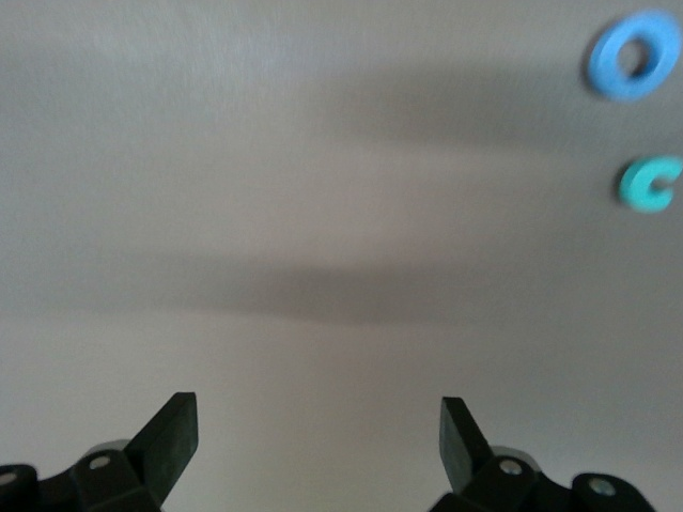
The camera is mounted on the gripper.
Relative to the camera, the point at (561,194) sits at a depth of 8.2 inches.
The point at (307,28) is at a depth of 7.4 inches.
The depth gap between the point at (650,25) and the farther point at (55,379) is 3.6 inches.
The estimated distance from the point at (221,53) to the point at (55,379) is 9.0 inches.
